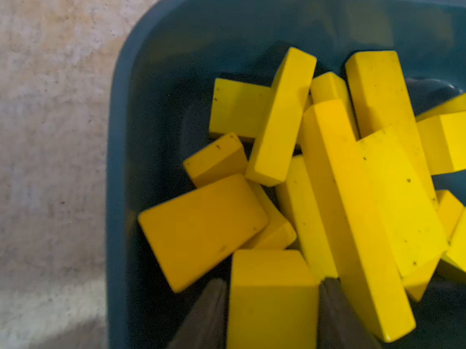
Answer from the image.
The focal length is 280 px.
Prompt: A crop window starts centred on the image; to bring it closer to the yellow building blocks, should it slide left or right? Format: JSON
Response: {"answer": "right"}

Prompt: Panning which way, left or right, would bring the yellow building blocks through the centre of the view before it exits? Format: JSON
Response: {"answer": "right"}

